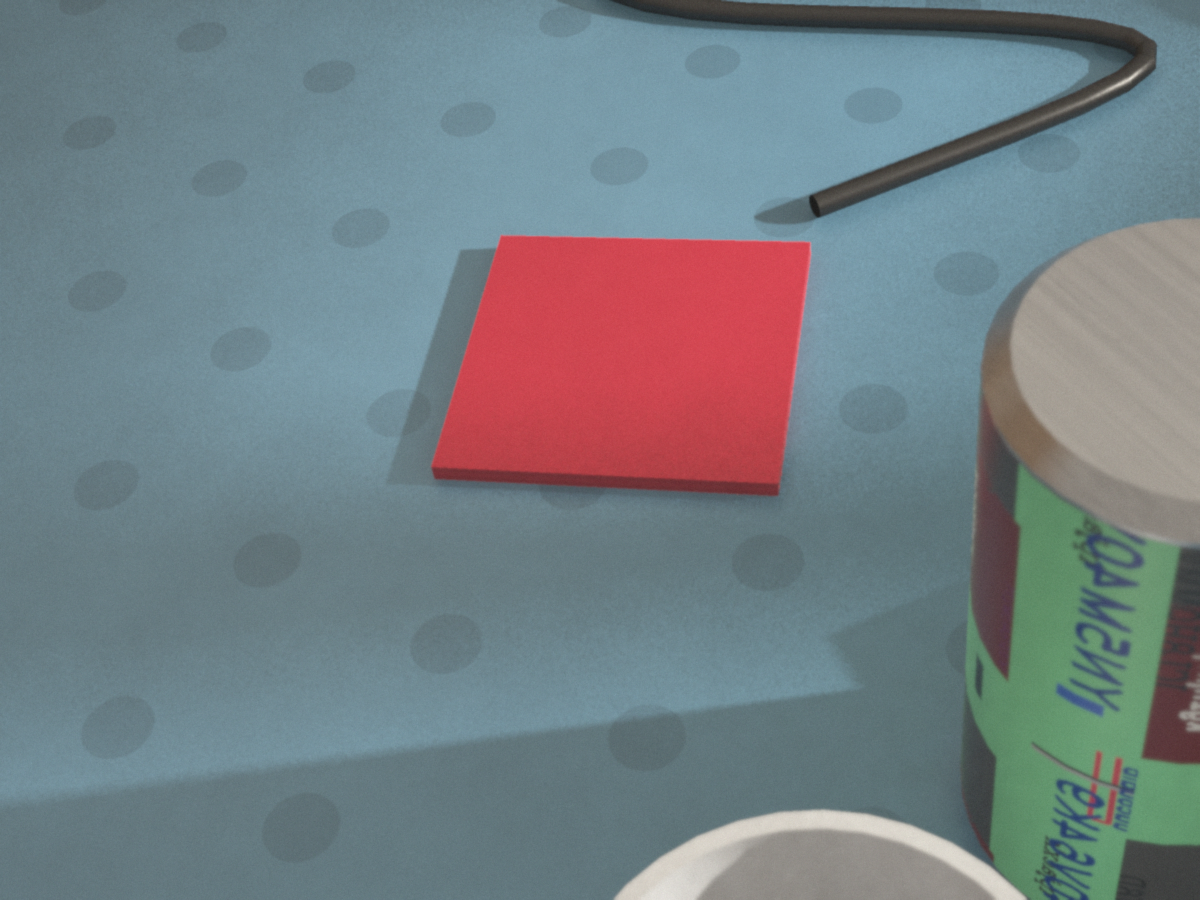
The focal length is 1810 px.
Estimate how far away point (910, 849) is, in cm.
25.9
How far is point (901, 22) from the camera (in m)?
0.520
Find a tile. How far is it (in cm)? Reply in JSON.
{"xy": [630, 365], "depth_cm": 43.9}
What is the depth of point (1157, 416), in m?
0.254
